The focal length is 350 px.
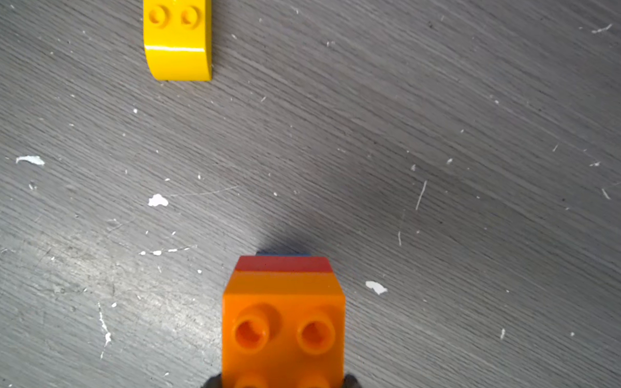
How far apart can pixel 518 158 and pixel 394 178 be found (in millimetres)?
72

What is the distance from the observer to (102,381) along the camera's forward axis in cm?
19.5

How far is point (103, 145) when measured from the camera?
189 mm

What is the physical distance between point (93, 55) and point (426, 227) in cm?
20.9

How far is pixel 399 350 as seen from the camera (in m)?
0.209

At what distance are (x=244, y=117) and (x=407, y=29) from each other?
0.103 meters

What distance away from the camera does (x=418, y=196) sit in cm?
20.5

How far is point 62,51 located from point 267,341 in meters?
0.195

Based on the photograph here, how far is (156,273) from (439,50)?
0.200 metres

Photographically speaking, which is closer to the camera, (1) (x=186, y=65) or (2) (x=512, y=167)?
(1) (x=186, y=65)

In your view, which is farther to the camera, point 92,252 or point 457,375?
point 457,375

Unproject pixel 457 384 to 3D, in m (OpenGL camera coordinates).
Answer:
(0.087, -0.106, -0.213)

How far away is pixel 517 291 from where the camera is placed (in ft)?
0.700

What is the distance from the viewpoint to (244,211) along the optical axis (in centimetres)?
19.7

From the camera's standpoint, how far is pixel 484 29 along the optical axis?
8.02 inches

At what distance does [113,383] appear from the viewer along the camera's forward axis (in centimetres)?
19.6

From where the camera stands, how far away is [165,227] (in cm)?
19.4

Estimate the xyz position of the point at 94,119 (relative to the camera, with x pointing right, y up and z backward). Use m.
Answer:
(-0.122, 0.039, -0.188)

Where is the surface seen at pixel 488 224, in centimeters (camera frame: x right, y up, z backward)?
(10.2, -1.7, -21.0)

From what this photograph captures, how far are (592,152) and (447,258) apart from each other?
0.330ft
